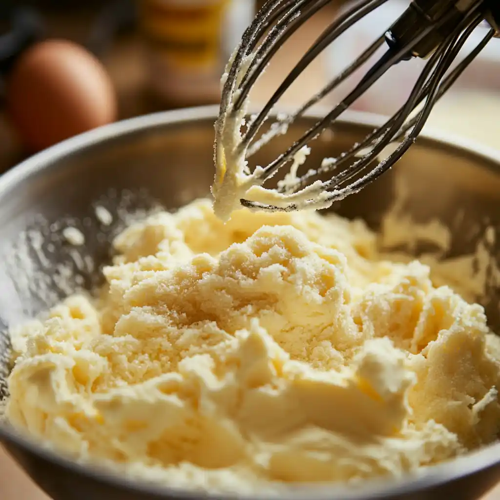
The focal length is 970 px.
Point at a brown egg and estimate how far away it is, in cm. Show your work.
Position in the image: (58, 93)
Edges: (9, 112), (107, 75)
Size in pixels = √((107 - 9)² + (112 - 75)²) = 105 px
Actual size ≈ 4.4 cm
Depth = focal length · actual size / size in pixels = 970 · 4.4 / 105 = 40.6 cm
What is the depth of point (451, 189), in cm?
32.6
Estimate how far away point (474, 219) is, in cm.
32.2
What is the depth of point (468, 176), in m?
0.321
